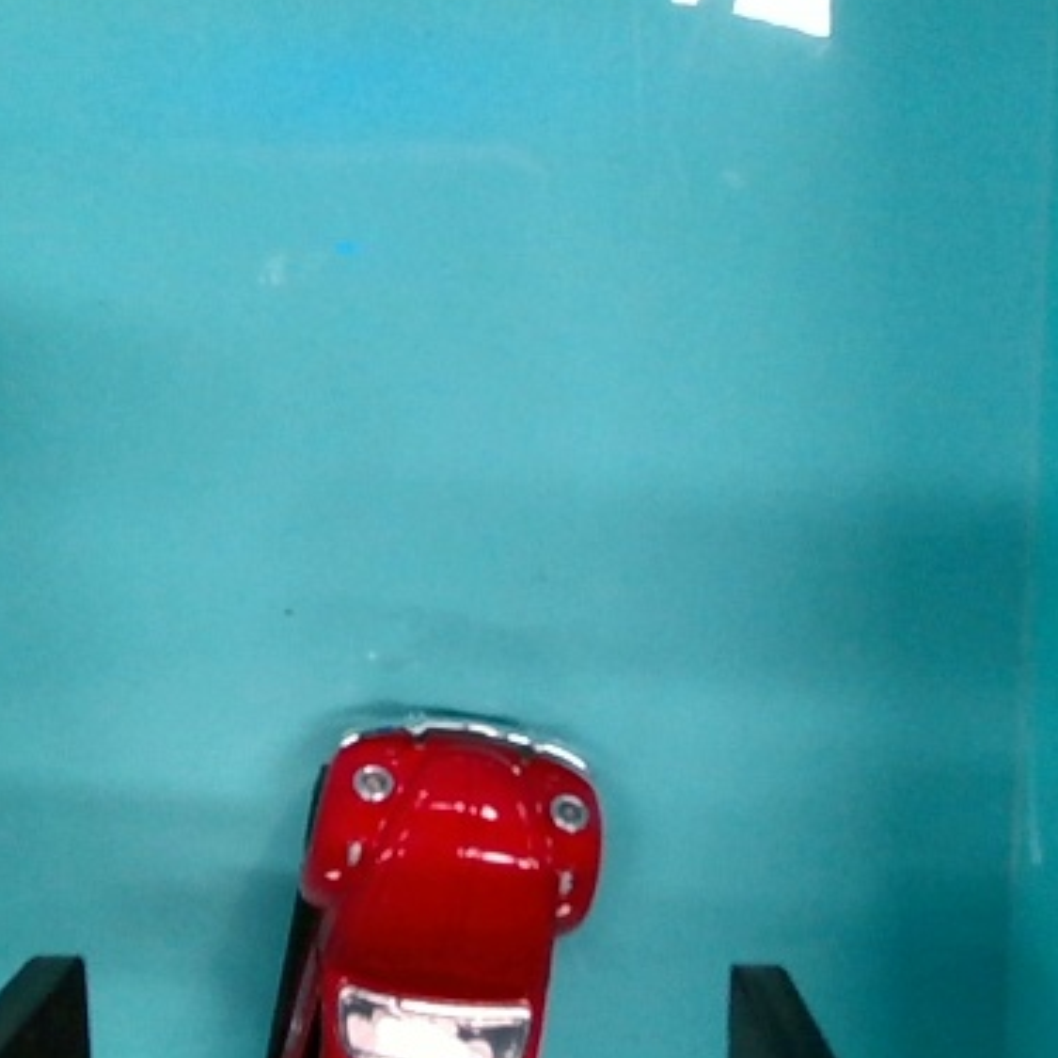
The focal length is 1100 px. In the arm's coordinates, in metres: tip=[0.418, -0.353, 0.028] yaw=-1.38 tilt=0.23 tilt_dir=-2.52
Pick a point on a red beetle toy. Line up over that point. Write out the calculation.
Red beetle toy: at (421, 1036)
Spot straight below the gripper: (417, 988)
Error right in the image ≈ 0.001 m
Error up in the image ≈ -0.007 m
Image right, in the arm's axes = (cos(yaw), sin(yaw)) = (cos(-1.38), sin(-1.38)) = (0.190, -0.982)
Image up, in the arm's axes = (-sin(yaw), cos(yaw)) = (0.982, 0.190)
Move = error right · image right + error up · image up = 0.001 · (0.190, -0.982) + (-0.007) · (0.982, 0.190) = (-0.007, -0.002) m
Goal = tip + move = (0.418, -0.353) + (-0.007, -0.002) = (0.411, -0.355) m
Length of the move = √((-0.007)² + (-0.002)²) = 0.007 m
Lined up to begin with (within 0.02 m)? 0.007 < 0.02, so yes
